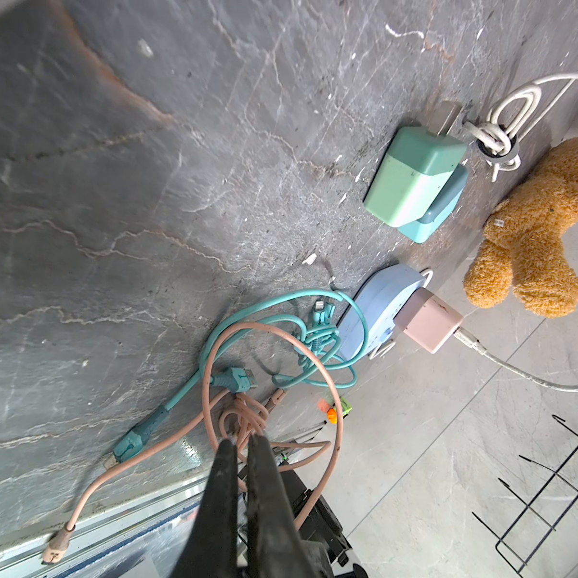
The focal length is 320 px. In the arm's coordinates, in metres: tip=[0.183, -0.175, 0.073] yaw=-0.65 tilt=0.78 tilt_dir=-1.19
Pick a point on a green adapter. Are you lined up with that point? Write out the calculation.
Green adapter: at (424, 155)
Going straight down, the gripper lands at: (140, 316)
Offset right in the image ≈ 0.151 m
Offset up in the image ≈ 0.021 m
Image right, in the arm's axes = (cos(yaw), sin(yaw)) = (cos(-0.65), sin(-0.65)) = (0.796, -0.605)
Image up, in the arm's axes = (-sin(yaw), cos(yaw)) = (0.605, 0.796)
Move = offset right * image right + offset up * image up = 0.151 * (0.796, -0.605) + 0.021 * (0.605, 0.796) = (0.133, -0.075) m
Target = tip + move = (0.183, -0.175) + (0.133, -0.075) = (0.316, -0.250) m
Length of the move = sqrt(0.133^2 + (-0.075)^2) = 0.153 m
Lined up (within 0.02 m)? 0.153 >= 0.02, so no
